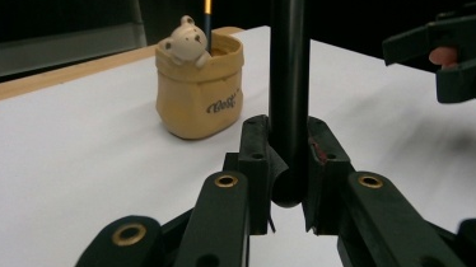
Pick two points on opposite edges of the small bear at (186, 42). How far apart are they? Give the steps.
Actual size ≈ 3.1 cm
Edge pixels: (174, 30), (204, 61)
Size in the image = sqrt((204 - 174)^2 + (61 - 30)^2) = 43 px
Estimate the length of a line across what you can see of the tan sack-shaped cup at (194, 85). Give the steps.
Actual size ≈ 7.4 cm
Edge pixels: (158, 85), (241, 85)
Size in the image = 241 - 158 = 83 px
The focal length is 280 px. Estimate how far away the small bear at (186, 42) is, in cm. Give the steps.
Distance = focal length * actual size / size in the image = 280 * 3.1 / 43 = 20.2 cm
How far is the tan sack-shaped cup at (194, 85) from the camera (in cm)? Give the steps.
Distance = focal length * actual size / size in the image = 280 * 7.4 / 83 = 25.0 cm
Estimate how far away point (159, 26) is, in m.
1.761
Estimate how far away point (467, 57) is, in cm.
22.6
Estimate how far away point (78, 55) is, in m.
1.510
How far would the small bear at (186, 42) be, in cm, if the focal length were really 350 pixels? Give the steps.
Distance = focal length * actual size / size in the image = 350 * 3.1 / 43 = 25.2 cm
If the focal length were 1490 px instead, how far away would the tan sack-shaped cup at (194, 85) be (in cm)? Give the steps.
Distance = focal length * actual size / size in the image = 1490 * 7.4 / 83 = 132.8 cm
